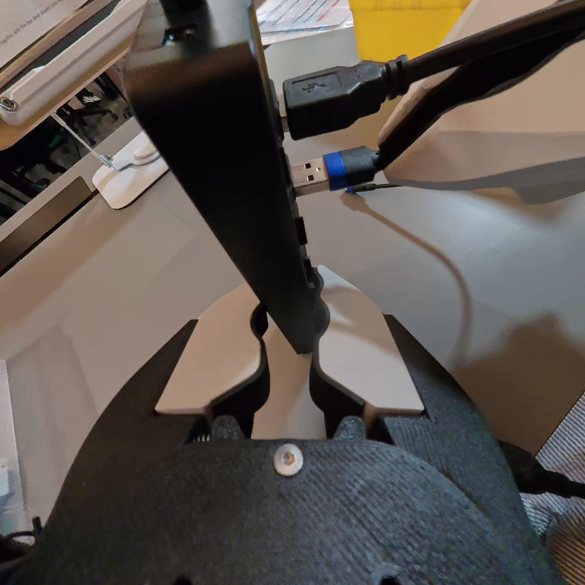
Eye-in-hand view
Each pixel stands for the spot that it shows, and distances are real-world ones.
The distance of the spot at (228, 43) from the spot at (137, 332) is about 27 centimetres.
From the lens, the spot at (137, 332) is about 25 centimetres away.
Judging by eye, the spot at (519, 179) is 6 centimetres from the camera.
Of the pair the spot at (567, 377) and the spot at (34, 145), the one farther out is the spot at (34, 145).
A string stretched from the spot at (468, 294) to the spot at (519, 179) would measure 13 centimetres.
The estimated depth of the spot at (228, 43) from the camera is 4 centimetres.
Straight-line distance, the spot at (34, 145) to the spot at (567, 377): 249 centimetres.
